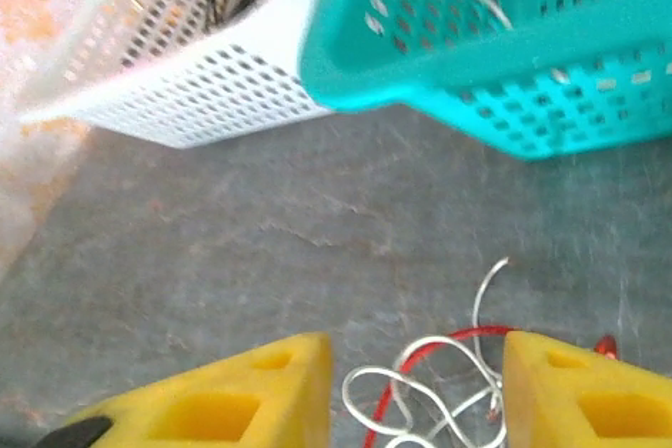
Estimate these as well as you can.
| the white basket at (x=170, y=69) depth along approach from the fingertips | 7.2 inches |
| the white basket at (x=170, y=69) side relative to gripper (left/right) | Left |
